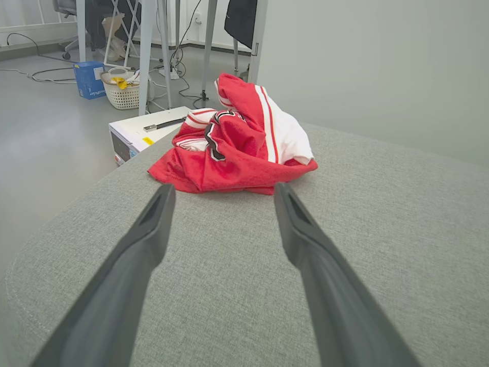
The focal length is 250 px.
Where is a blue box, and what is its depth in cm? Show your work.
Pixel: (89, 69)
Edge pixels: (87, 61), (93, 98)
Apparent size = sqrt((93 - 87)**2 + (98 - 61)**2) = 37 px
Physical size ~ 18.8 cm
Depth = focal length * physical size / apparent size = 250 * 18.8 / 37 = 127.0 cm
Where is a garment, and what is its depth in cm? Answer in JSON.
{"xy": [241, 151], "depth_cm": 25.9}
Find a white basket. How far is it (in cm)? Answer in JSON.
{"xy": [123, 97], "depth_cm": 120.6}
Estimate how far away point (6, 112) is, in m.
1.279
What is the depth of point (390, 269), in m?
0.210
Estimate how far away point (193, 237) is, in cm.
23.4
